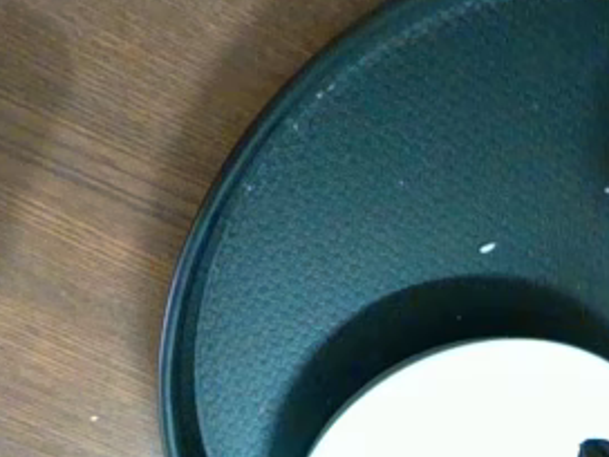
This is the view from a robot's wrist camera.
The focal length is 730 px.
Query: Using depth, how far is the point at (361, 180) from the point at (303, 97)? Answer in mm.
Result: It's about 44 mm.
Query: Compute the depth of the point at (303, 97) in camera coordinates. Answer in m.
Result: I'd estimate 0.293 m.
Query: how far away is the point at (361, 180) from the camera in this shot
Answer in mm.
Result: Around 311 mm.
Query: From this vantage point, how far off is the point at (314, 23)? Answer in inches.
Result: Close to 11.6 in.
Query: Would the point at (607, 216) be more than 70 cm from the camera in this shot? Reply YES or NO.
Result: NO
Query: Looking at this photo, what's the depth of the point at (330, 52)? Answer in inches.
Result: Roughly 11.3 in from the viewpoint.
